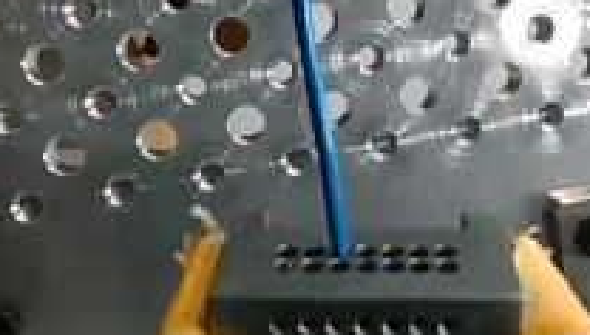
What is the distance between the camera and point (497, 44), in mm? Reply in plain English. -> About 193 mm.
Give me the range from the camera to point (548, 185). Answer in mm. Reply in plain English. -> Its depth is about 200 mm.
Estimate how far from the lens point (293, 208) is. Answer in mm. Reply in plain English. -> About 197 mm.
How far is point (373, 86) from me, looking through this camera, in mm? Reply in plain English. -> Depth: 193 mm.
Give the depth of point (168, 288) relative to the camera. Answer in mm. Reply in plain English. -> Depth: 199 mm.
